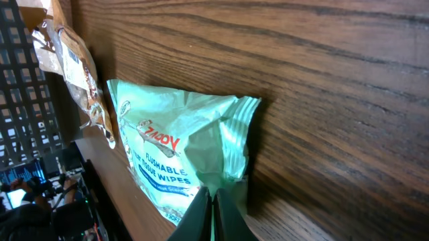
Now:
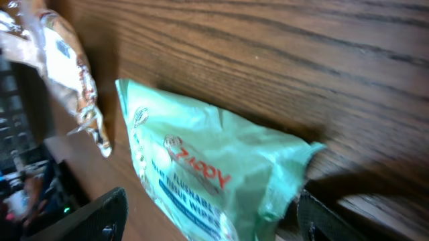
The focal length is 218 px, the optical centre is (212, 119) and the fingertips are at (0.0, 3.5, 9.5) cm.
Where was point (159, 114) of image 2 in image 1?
[138, 104]
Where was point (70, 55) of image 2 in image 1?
[78, 60]
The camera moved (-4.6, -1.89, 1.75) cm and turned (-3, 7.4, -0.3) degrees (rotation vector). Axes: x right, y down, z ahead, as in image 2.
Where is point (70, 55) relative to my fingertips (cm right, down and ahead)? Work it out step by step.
In image 1: (78, 60)
Lens distortion: small
Corrected for the turn = (78, 60) rotated by (3, -7.4, 0.3) degrees = (33, 40)
Shift in x = 33 - 70 = -37 px
Pixels from centre = 33 - 212 = -179 px
Depth = (focal length * move right - pixels from centre * move ahead) / shift = (218 * (-4.6) - (-179) * 1.75) / (-37) = (-1002.8 - (-313.25)) / (-37) = -689.55 / (-37) = 18.6 cm
Right of the camera ≈ -12.3 cm
Down from the camera ≈ -5.6 cm
From the fingertips = (right, down, depth) - fingertips = (-12.3, -5.6, 18.6) - (0.0, 3.5, 9.5) = (-12.3, -9.1, 9.1) cm
If I closed now, would that point be between the fingertips? no
